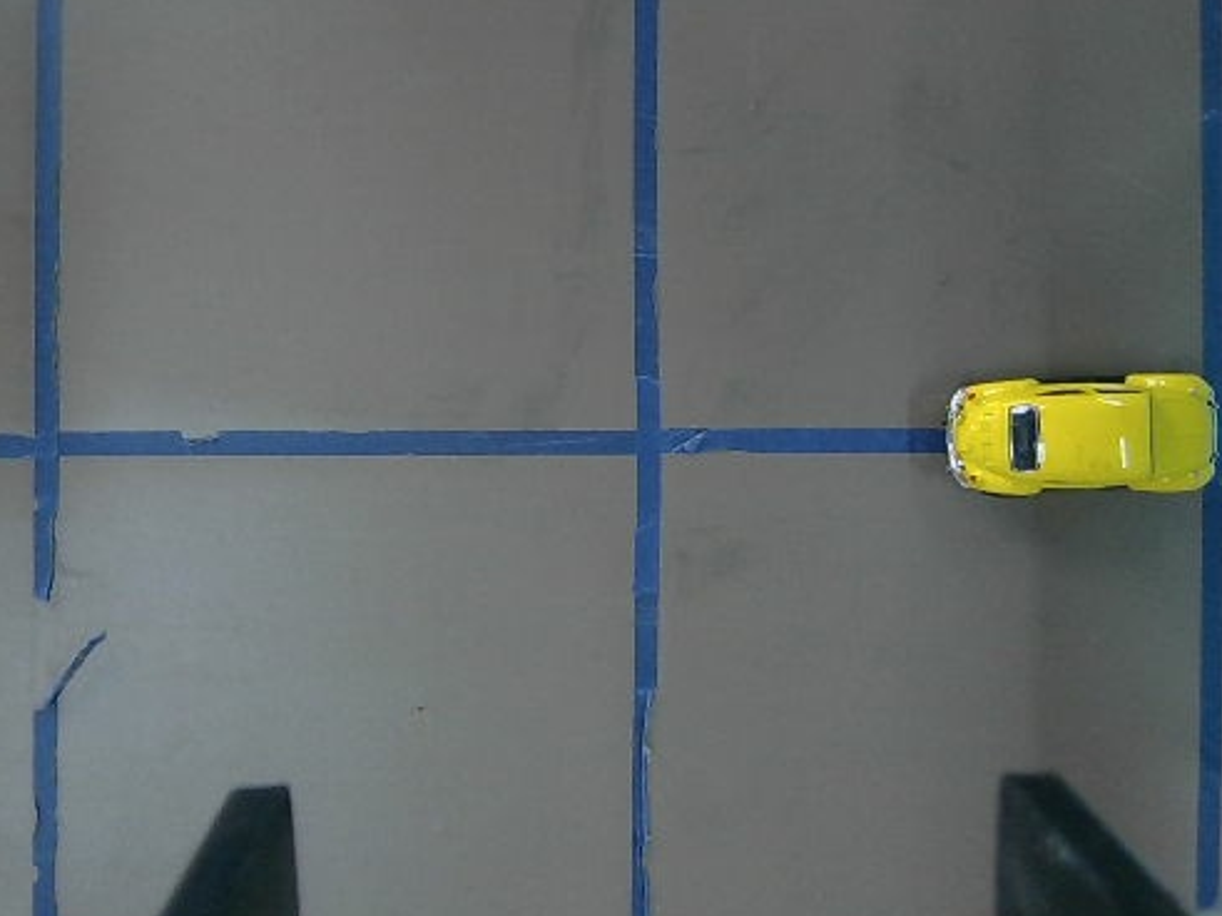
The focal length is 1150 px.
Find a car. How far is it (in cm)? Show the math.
Position in the image: (1136, 431)
Edge pixels: (946, 436), (1215, 432)
Apparent size = √((1215 - 946)² + (436 - 432)²) = 269 px
Physical size ≈ 10.5 cm
Distance = focal length · physical size / apparent size = 1150 · 10.5 / 269 = 44.9 cm
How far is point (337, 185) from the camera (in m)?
0.473
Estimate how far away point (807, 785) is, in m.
0.481
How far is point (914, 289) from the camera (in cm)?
48.1
